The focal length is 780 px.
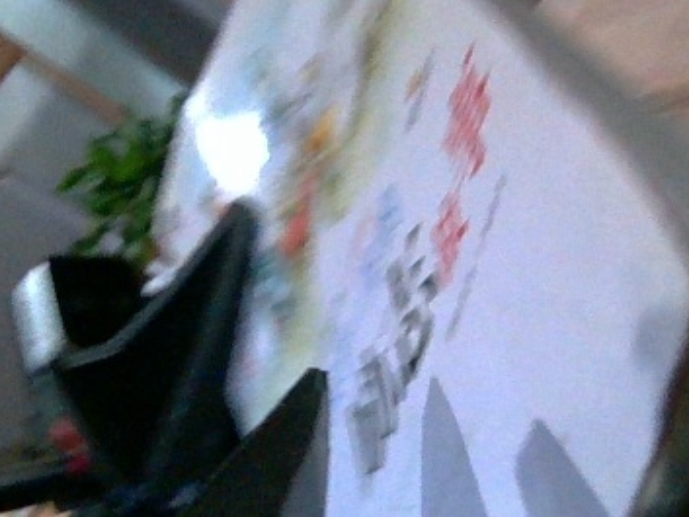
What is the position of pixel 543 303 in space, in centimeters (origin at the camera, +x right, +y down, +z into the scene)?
(2.4, 0.5, 9.2)

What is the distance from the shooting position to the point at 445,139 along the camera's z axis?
124 mm

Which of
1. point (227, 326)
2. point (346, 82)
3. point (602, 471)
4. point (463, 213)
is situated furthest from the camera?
point (227, 326)

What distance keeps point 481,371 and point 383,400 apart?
0.029 metres

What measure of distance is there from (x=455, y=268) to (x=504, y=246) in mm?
14

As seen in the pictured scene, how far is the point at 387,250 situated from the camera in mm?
139

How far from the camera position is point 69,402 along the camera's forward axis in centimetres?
23.2

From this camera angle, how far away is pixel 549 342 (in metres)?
0.090

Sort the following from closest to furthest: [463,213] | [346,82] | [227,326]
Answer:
[463,213] < [346,82] < [227,326]

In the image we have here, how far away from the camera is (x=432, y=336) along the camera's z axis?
118 mm

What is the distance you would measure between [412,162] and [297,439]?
0.210ft

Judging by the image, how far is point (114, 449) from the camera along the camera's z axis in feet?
0.747

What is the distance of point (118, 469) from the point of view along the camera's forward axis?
0.226 meters

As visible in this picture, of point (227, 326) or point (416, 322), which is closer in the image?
point (416, 322)

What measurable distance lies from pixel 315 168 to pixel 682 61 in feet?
1.219

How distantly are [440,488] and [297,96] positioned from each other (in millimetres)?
109

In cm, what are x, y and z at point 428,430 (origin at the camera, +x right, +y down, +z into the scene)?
(1.3, 2.5, 11.5)

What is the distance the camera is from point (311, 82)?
0.598 feet

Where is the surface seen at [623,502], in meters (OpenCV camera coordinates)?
(0.028, 0.025, 0.078)

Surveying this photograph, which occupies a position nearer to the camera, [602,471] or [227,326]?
[602,471]

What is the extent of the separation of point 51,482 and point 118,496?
0.033 m

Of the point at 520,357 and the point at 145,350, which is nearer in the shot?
the point at 520,357

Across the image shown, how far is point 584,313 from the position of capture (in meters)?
0.084
